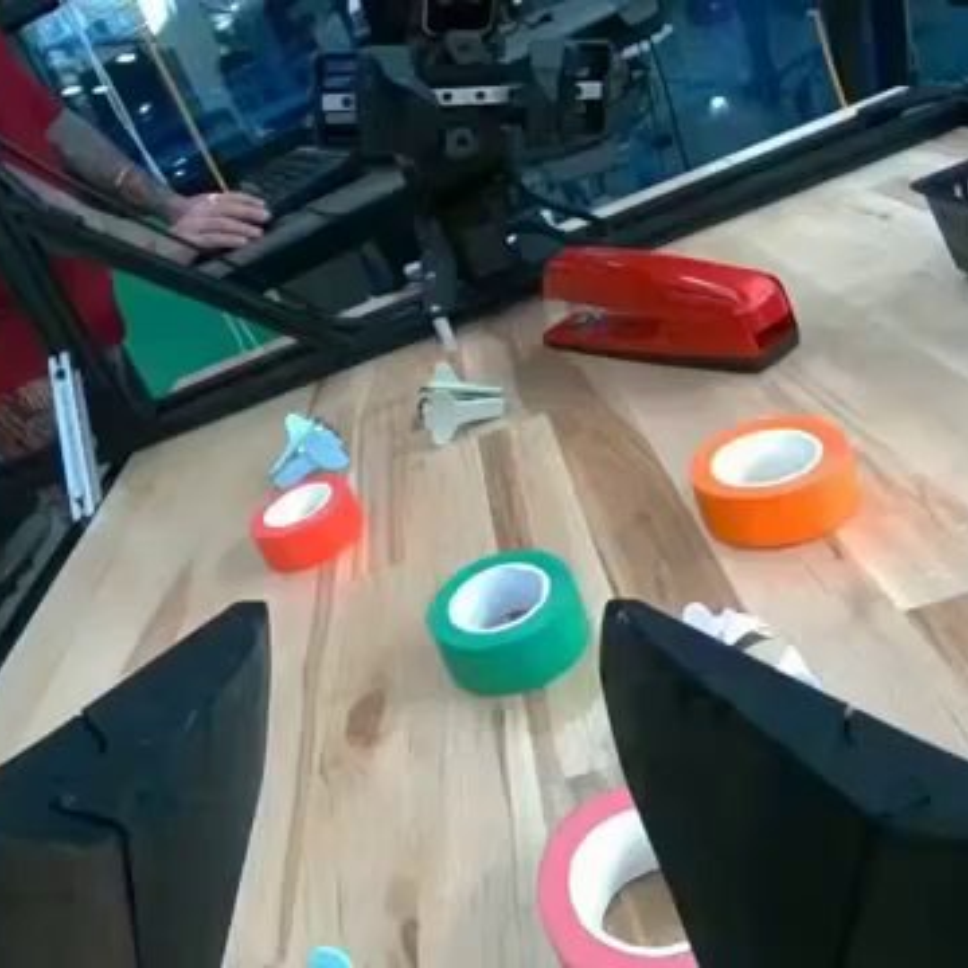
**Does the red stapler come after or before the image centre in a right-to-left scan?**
before

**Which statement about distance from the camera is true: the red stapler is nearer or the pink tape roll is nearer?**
the pink tape roll is nearer

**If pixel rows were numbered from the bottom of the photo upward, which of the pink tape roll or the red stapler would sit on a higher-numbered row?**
the red stapler

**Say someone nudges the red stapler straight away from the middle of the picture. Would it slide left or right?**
right

